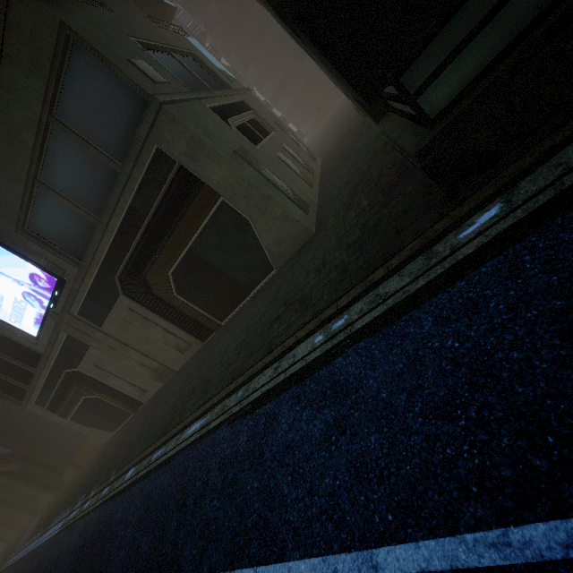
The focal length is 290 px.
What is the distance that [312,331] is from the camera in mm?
6039

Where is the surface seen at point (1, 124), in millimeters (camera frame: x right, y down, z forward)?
(-9199, -5242, 9242)

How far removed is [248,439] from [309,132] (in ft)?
161

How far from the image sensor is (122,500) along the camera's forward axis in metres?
9.80

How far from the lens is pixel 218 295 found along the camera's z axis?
12.4 meters

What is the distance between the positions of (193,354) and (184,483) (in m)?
8.52

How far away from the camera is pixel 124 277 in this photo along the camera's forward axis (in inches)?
490

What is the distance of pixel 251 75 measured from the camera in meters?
42.3

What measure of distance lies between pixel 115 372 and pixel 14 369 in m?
7.38

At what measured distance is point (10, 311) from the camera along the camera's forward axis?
14266mm

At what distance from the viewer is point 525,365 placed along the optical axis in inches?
98.0

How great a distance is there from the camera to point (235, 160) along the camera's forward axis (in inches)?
370

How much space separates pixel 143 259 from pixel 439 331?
37.5 feet

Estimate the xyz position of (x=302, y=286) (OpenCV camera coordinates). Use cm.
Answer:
(43, 1, 793)

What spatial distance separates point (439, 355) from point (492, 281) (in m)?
1.04

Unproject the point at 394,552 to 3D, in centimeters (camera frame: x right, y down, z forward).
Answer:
(92, 228, 245)

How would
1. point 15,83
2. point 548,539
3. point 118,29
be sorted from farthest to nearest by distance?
point 118,29, point 15,83, point 548,539

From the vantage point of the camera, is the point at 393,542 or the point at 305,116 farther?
the point at 305,116

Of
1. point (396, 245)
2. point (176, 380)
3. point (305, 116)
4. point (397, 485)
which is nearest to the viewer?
point (397, 485)

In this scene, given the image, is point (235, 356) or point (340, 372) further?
point (235, 356)

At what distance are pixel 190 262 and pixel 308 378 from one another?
8.19m

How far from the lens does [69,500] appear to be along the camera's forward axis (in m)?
19.6

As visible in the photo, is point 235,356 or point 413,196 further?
point 235,356
